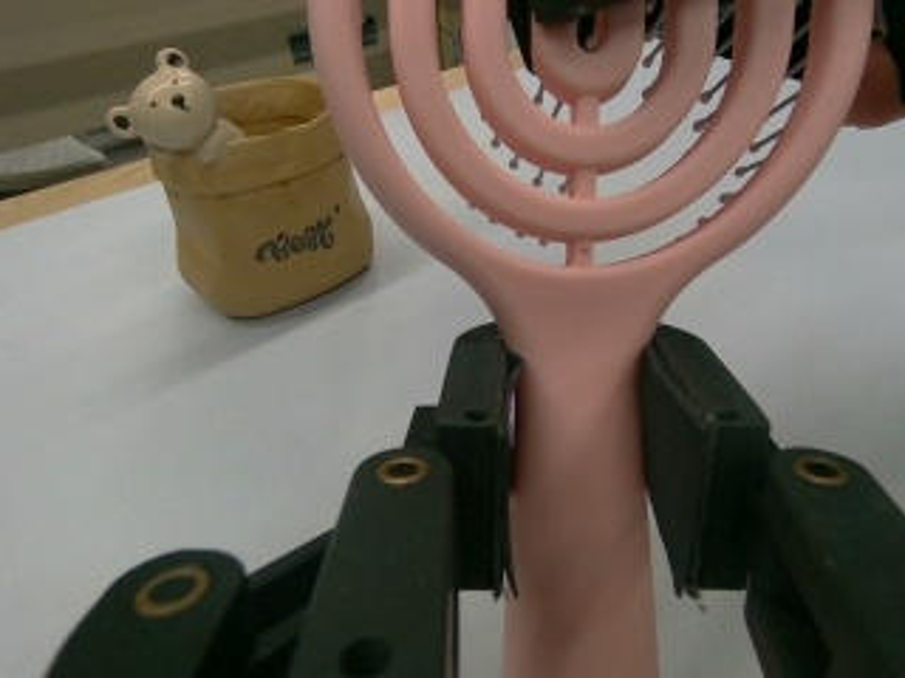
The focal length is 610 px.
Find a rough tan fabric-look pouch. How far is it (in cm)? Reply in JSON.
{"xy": [272, 221], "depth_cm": 23.9}
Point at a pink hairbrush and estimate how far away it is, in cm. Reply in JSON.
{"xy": [578, 312], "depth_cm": 8.0}
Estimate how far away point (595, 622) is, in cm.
8.0
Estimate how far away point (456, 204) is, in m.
0.339
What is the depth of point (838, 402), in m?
0.218
